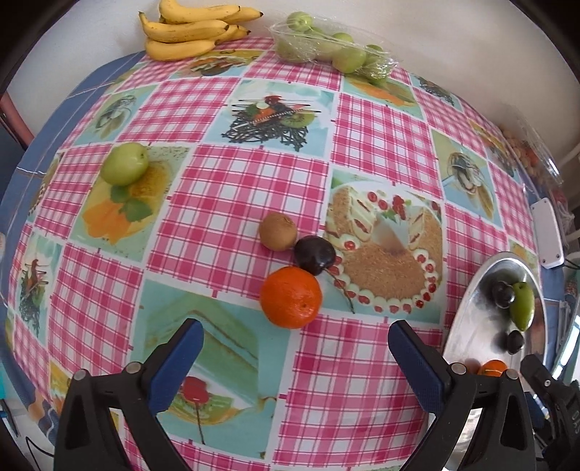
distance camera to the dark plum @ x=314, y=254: 13.6 centimetres
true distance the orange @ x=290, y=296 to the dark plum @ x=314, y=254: 3.3 centimetres
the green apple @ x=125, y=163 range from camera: 13.3 centimetres
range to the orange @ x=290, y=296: 11.7 centimetres
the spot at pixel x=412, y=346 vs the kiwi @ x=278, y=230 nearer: the spot at pixel x=412, y=346
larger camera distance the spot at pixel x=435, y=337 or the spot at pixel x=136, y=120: the spot at pixel x=136, y=120
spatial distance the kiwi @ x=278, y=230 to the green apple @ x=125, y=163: 14.3 centimetres
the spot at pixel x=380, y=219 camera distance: 16.8 centimetres
